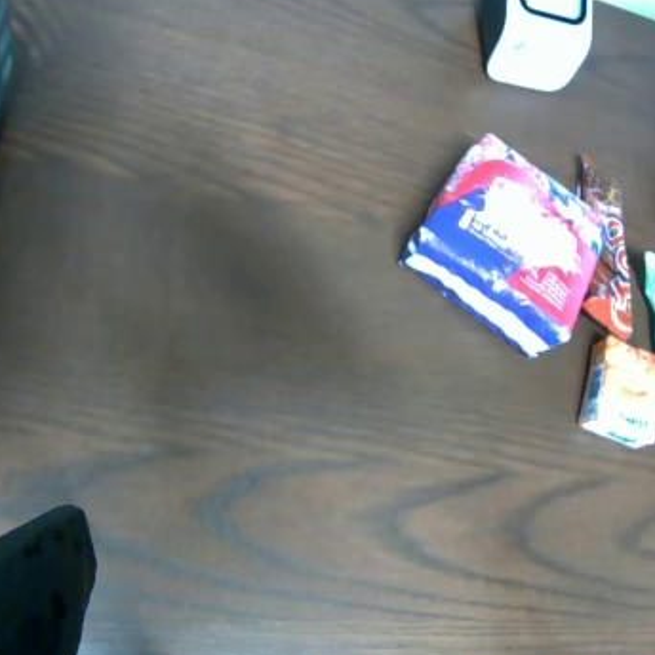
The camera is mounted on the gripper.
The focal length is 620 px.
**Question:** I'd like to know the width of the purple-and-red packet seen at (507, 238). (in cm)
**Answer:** Looks like 13.7 cm.

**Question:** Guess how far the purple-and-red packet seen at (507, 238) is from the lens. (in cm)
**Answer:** It's 46.4 cm away.

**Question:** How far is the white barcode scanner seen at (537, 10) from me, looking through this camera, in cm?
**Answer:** 52.4 cm.

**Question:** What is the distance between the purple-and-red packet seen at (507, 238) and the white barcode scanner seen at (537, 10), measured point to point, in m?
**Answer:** About 0.216 m apart.

